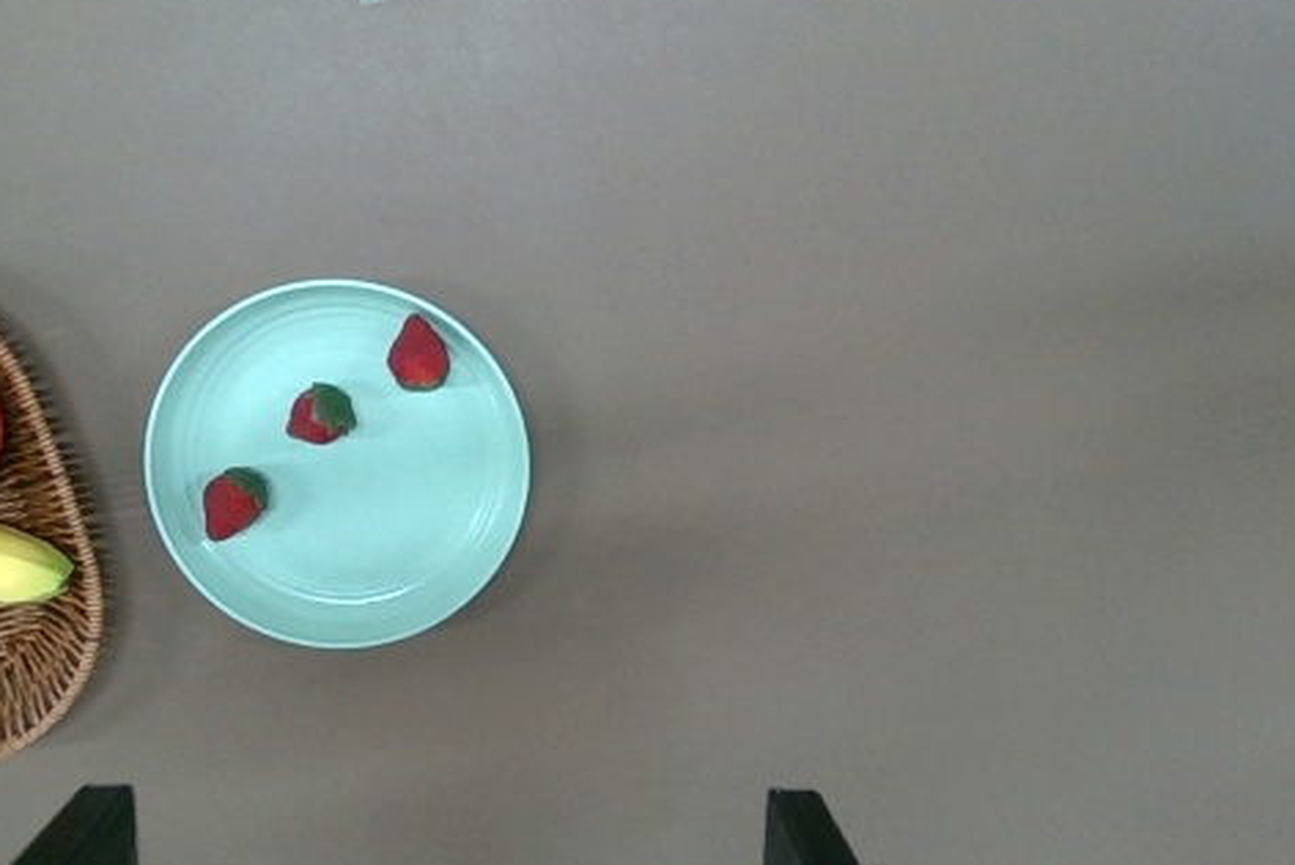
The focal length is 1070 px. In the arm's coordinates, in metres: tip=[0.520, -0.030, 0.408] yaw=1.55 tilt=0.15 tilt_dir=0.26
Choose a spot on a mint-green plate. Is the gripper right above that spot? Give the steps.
Mint-green plate: at (388, 528)
Where the gripper would land: (468, 353)
Gap right in the image ≈ -0.046 m
Gap up in the image ≈ -0.097 m
Image right, in the arm's axes = (cos(yaw), sin(yaw)) = (cos(1.55), sin(1.55)) = (0.021, 1.000)
Image up, in the arm's axes = (-sin(yaw), cos(yaw)) = (-1.000, 0.021)
Move = gap right × image right + gap up × image up = -0.046 × (0.021, 1.000) + (-0.097) × (-1.000, 0.021) = (0.096, -0.048) m
New position = tip + move = (0.520, -0.030) + (0.096, -0.048) = (0.616, -0.078) m
Length of the move = √(0.096² + (-0.048)²) = 0.107 m
Lined up (within 0.02 m)? 0.107 ≥ 0.02, so no
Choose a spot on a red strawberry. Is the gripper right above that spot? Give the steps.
Red strawberry: at (418, 358)
Where the gripper would land: (468, 353)
Gap right in the image ≈ -0.025 m
Gap up in the image ≈ -0.001 m
Image right, in the arm's axes = (cos(yaw), sin(yaw)) = (cos(1.55), sin(1.55)) = (0.021, 1.000)
Image up, in the arm's axes = (-sin(yaw), cos(yaw)) = (-1.000, 0.021)
Move = gap right × image right + gap up × image up = -0.025 × (0.021, 1.000) + (-0.001) × (-1.000, 0.021) = (0.000, -0.025) m
New position = tip + move = (0.520, -0.030) + (0.000, -0.025) = (0.520, -0.055) m
Length of the move = √(0.000² + (-0.025)²) = 0.025 m
Lined up (within 0.02 m)? 0.025 ≥ 0.02, so no
